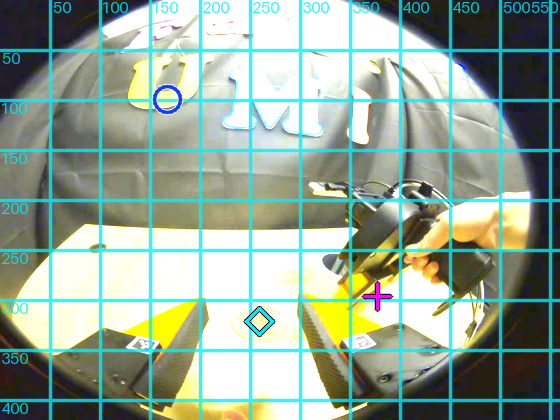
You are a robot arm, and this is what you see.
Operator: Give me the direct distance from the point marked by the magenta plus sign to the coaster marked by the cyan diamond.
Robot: 30.8 cm
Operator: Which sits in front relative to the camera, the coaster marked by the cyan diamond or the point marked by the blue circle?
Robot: the coaster marked by the cyan diamond
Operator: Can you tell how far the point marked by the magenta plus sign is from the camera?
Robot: 38.0 cm
